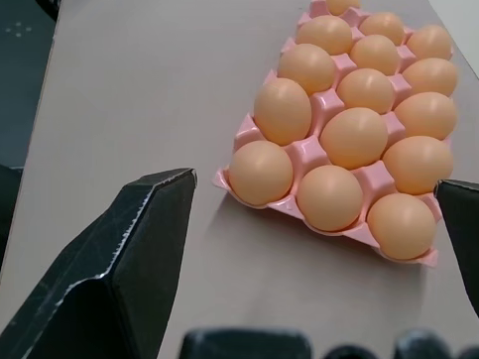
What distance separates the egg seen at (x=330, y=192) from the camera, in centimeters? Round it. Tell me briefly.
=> In camera coordinates, the egg seen at (x=330, y=192) has a depth of 22 centimeters.
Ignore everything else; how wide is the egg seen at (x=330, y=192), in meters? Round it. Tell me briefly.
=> A gripper closing on the egg seen at (x=330, y=192) needs an opening of about 0.04 meters.
